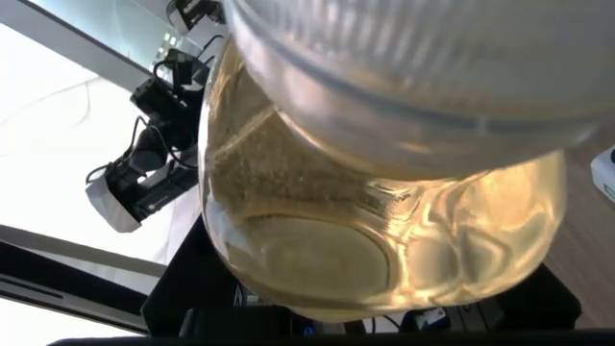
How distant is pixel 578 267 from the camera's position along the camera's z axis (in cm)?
30.8

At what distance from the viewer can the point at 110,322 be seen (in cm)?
35.4

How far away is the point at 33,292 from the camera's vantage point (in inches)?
11.82

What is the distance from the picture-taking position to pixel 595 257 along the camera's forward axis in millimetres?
303

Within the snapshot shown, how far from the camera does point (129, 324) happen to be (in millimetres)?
364

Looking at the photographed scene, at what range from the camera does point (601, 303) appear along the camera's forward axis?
0.29 metres

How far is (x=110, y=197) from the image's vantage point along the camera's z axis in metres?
0.66

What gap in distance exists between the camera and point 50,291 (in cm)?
30.2

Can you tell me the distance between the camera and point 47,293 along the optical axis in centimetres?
30.2

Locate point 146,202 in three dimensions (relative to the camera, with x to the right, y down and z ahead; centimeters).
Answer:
(-35.0, 6.9, 68.0)

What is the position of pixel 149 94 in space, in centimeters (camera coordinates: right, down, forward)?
(-28.7, -13.8, 56.7)
